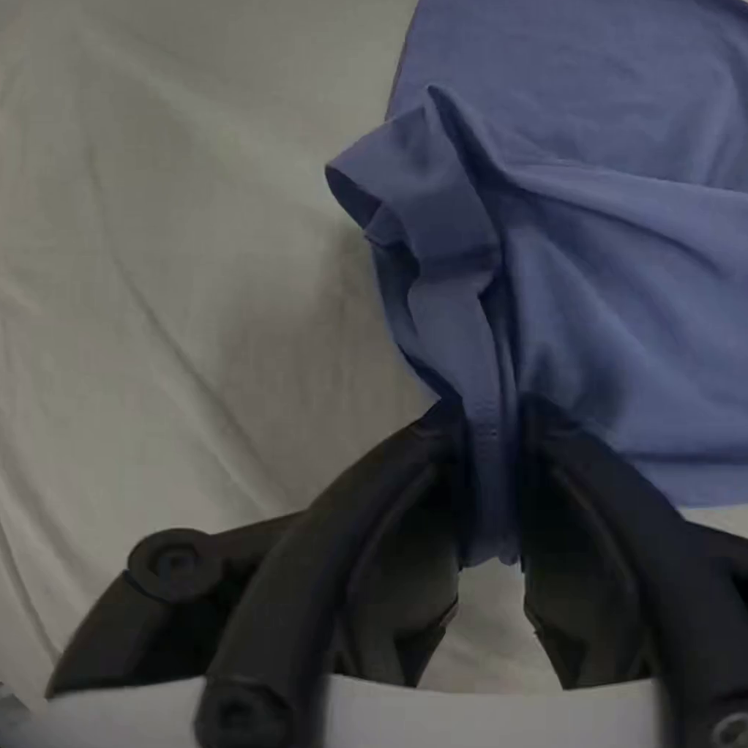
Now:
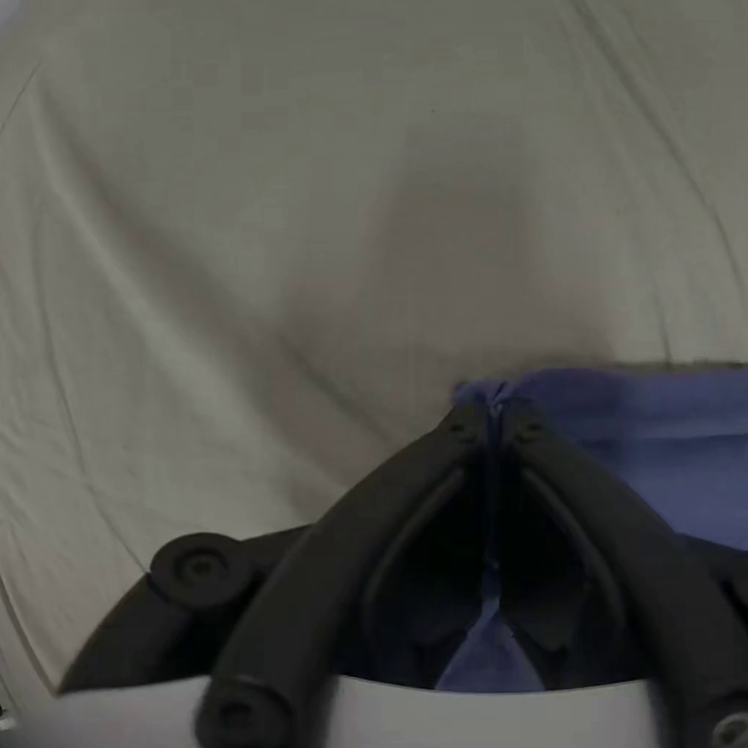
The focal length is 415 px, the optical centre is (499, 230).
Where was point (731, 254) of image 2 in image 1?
[640, 97]
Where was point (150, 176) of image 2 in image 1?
[202, 45]
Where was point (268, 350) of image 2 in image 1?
[301, 131]
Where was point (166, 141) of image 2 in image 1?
[216, 25]
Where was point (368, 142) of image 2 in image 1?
[380, 22]
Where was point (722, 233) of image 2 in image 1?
[633, 85]
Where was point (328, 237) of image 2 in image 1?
[351, 69]
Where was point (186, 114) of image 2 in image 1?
[232, 10]
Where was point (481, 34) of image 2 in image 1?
out of view
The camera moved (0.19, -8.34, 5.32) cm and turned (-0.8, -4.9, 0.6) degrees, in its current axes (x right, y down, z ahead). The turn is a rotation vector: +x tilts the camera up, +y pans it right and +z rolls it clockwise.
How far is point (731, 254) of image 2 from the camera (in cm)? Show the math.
Match in image 1: (640, 97)
Lens distortion: too large to triangulate
Depth ~ 14.4 cm
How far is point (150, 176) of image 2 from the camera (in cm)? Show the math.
Match in image 1: (202, 45)
Lens distortion: too large to triangulate
Depth ~ 14.5 cm
